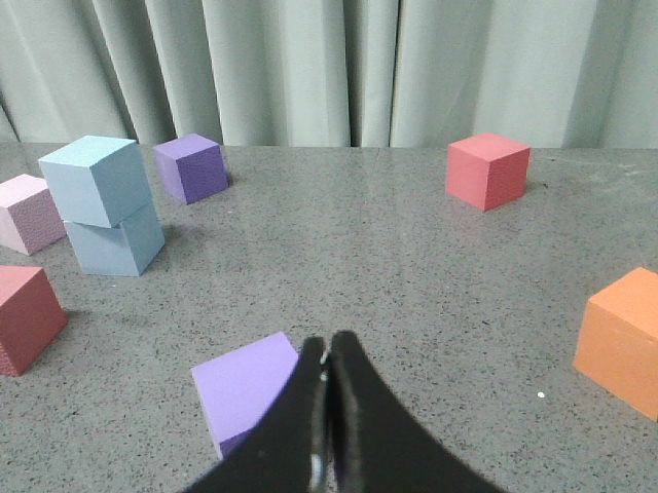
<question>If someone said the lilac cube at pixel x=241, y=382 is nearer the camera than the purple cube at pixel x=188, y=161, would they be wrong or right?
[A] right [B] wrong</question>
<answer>[A]</answer>
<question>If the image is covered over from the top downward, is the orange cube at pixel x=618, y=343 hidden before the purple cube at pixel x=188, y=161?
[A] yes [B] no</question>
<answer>[B]</answer>
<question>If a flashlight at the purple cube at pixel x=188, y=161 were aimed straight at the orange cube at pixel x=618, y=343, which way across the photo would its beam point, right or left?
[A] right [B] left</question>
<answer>[A]</answer>
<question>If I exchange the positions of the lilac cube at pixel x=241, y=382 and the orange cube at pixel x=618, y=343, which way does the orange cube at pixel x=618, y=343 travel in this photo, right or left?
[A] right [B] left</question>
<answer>[B]</answer>
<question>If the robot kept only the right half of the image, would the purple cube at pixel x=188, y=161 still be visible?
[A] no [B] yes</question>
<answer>[A]</answer>
